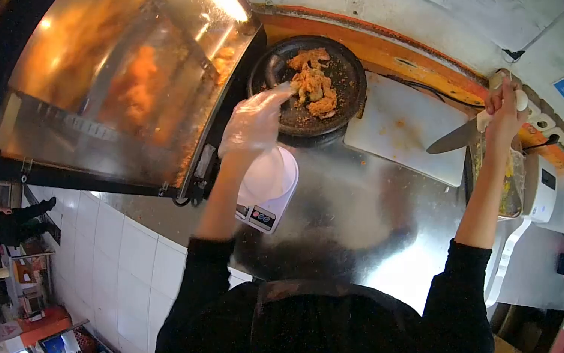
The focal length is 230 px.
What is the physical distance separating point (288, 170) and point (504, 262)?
2.779 feet

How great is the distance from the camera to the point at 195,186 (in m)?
0.52

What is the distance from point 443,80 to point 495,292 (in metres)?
0.77

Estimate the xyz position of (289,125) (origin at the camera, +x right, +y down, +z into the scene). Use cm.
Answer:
(1.7, -12.2, 54.0)

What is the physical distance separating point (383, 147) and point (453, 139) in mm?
189

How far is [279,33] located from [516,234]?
105.0 cm

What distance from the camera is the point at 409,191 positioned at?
1.733 ft

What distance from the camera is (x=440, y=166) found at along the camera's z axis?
50.2 centimetres

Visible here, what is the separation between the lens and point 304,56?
1.714 feet

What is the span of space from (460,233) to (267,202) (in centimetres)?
42.0

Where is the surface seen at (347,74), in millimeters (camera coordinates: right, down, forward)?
(162, -266, 538)

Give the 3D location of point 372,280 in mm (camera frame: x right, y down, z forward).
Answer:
(215, 249, 483)

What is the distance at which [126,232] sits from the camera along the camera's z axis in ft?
5.07

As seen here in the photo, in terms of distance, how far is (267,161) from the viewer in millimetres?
526

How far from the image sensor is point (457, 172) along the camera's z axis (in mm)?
489

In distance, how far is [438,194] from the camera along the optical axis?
50.4 cm

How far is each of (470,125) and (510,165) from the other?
0.35 m

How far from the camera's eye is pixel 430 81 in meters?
0.52
